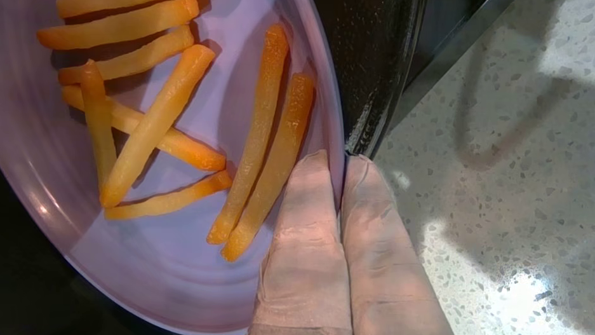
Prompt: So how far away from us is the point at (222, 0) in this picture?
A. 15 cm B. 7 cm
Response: A. 15 cm

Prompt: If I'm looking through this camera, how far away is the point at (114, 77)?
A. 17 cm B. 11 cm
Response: A. 17 cm

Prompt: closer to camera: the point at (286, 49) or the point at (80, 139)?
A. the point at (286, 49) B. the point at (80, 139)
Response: A. the point at (286, 49)

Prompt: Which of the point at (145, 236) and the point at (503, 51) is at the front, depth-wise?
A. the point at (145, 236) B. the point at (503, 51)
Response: B. the point at (503, 51)

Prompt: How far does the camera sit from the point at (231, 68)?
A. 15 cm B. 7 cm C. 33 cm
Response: A. 15 cm

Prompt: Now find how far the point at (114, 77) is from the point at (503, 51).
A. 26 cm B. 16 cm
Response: B. 16 cm

